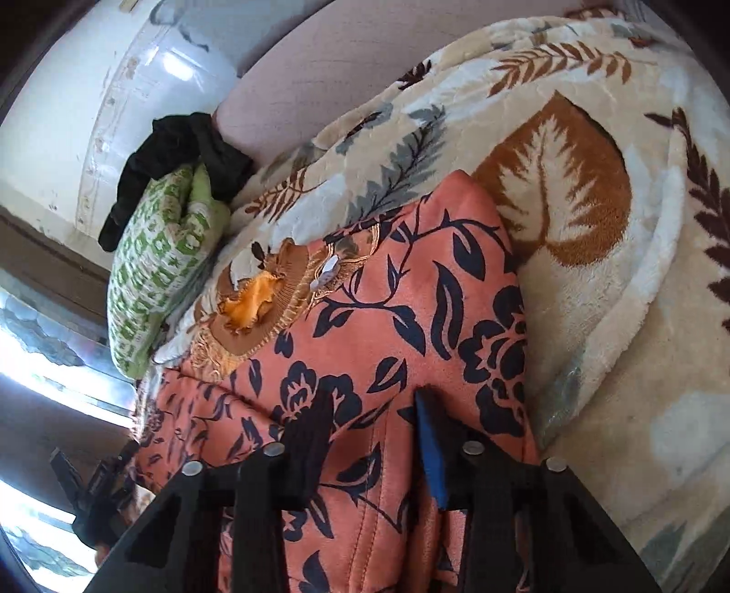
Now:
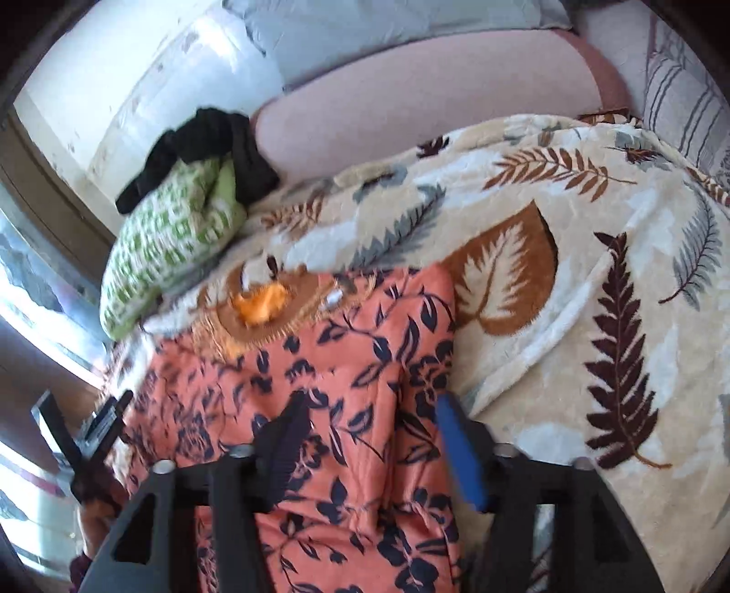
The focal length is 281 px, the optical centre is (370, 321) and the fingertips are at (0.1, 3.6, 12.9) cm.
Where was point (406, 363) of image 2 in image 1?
[450, 342]
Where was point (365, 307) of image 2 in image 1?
[370, 266]
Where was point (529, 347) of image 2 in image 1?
[639, 272]
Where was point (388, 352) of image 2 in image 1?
[418, 329]
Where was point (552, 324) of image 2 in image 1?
[656, 232]
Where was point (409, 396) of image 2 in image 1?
[466, 400]
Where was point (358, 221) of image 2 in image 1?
[347, 171]
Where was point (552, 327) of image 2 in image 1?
[660, 235]
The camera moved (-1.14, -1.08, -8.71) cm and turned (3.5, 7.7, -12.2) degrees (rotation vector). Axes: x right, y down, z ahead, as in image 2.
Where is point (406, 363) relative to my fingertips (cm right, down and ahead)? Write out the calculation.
Same point in image 1: (450, 342)
Lens distortion: small
With the camera's turn undone = (450, 342) rotated by (-3.5, -7.7, 12.2) degrees = (403, 371)
Shift in y = 371 - 363 = 8 px, too small to triangulate
Depth ≈ 19.9 cm
Right of the camera = (x - centre x) × depth / focal length = (406 - 370) × 19.9 / 281 = 2.5 cm
Down from the camera = (y - centre y) × depth / focal length = (363 - 321) × 19.9 / 281 = 3.0 cm
Offset = (right, down, depth) - fingertips = (2.5, 3.0, 19.9) - (0.1, 3.6, 12.9) = (2.4, -0.6, 7.0) cm
If I closed now, would that point be between the fingertips? no
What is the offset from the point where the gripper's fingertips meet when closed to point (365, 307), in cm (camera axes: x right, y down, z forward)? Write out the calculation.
Same point in image 1: (370, 266)
Lens distortion: small
With the camera's turn undone = (370, 266) rotated by (-3.5, -7.7, 12.2) degrees = (342, 280)
Shift in y = 280 - 307 = -27 px
Pixels from centre = 280 - 321 = -41 px
Depth = (focal length × move down - pixels from centre × move ahead) / shift = (281 × (-1.08) - (-41) × (-8.71)) / (-27) = (-303.48 - 357.11) / (-27) = -660.59 / (-27) = 24.5 cm
Right of the camera = (x - centre x) × depth / focal length = (365 - 370) × 24.5 / 281 = -0.4 cm
Down from the camera = (y - centre y) × depth / focal length = (307 - 321) × 24.5 / 281 = -1.2 cm
Offset = (right, down, depth) - fingertips = (-0.4, -1.2, 24.5) - (0.1, 3.6, 12.9) = (-0.5, -4.8, 11.6) cm
If I closed now, would that point be between the fingertips? no
